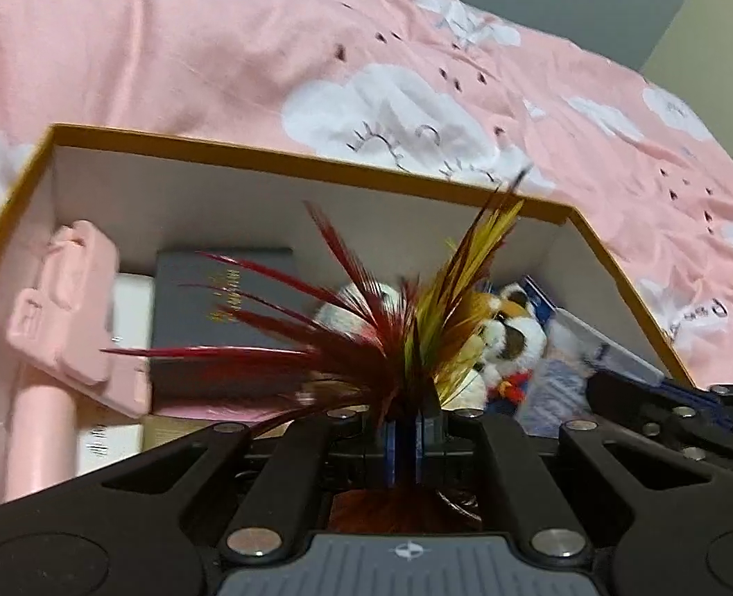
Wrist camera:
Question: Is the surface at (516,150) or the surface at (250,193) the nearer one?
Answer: The surface at (250,193).

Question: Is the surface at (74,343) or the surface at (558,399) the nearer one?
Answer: The surface at (74,343).

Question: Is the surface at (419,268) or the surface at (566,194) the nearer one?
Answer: The surface at (419,268).

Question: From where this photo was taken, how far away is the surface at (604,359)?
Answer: 188 mm.

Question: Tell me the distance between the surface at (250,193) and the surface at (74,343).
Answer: 113 mm.

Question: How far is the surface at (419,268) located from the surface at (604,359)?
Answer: 137 mm.

